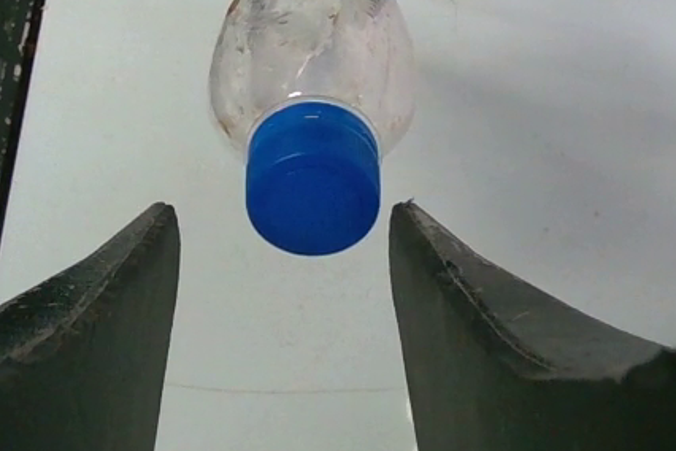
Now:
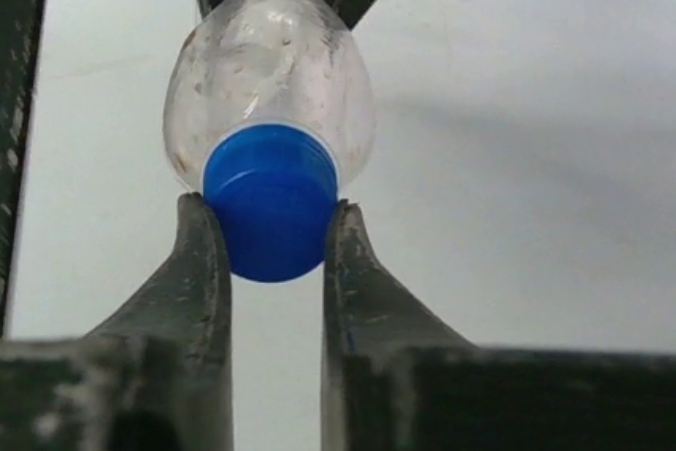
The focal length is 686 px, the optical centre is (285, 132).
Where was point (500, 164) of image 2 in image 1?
[492, 129]
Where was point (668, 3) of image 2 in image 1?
out of view
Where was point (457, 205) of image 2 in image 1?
[447, 164]
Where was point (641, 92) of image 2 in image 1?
[634, 75]
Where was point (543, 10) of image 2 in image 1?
out of view
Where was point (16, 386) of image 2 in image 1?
on the gripper
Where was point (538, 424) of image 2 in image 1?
on the gripper
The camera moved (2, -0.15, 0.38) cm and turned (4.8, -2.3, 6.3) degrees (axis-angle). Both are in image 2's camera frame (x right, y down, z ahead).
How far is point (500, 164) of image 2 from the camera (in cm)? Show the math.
Same point in image 1: (492, 129)
Lens distortion: small
Without the rotation = (492, 129) rotated by (-4.8, 2.3, -6.3) degrees = (524, 162)
Shift in x = 524 − 500 = 24 px
Pixels from centre = 524 − 285 = 239 px
Depth = (focal length × move right − pixels from centre × move ahead) ÷ shift = (686 × 2 − 239 × 0.38) ÷ 24 = (1372 − 90.82) ÷ 24 = 1281.18 ÷ 24 = 53.4 cm
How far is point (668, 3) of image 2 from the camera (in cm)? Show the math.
Same point in image 1: out of view, so can't triangulate
Depth by eye ≈ 65.0 cm
